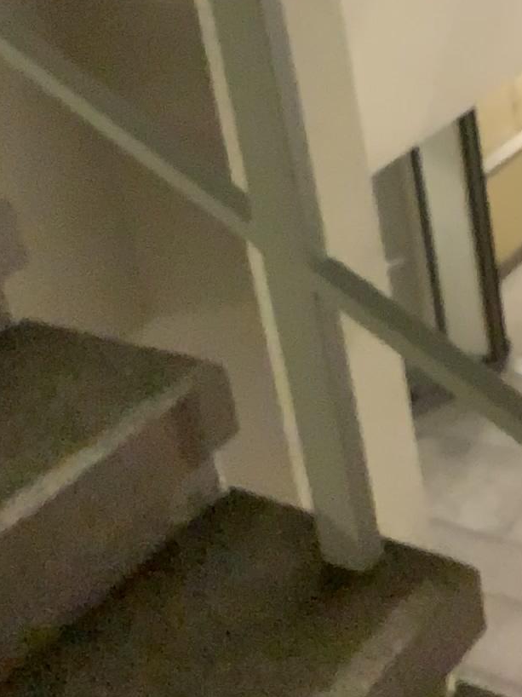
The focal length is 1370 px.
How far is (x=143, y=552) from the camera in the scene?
1.46 m

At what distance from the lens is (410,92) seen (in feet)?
10.4

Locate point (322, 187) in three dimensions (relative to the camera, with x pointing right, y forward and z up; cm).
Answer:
(12, 268, 31)

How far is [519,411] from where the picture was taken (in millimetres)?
1173

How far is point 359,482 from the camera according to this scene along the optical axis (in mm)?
1349

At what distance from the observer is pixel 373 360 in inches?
50.4

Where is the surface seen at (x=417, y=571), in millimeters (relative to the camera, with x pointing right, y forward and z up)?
(158, 1401, -222)

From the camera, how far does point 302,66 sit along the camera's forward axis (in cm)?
255

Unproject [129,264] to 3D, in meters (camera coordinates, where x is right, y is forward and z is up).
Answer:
(-0.25, 2.62, 0.16)

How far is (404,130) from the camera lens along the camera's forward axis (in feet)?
10.4

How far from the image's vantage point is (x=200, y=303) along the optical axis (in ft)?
8.57

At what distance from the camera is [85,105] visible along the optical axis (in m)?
1.38
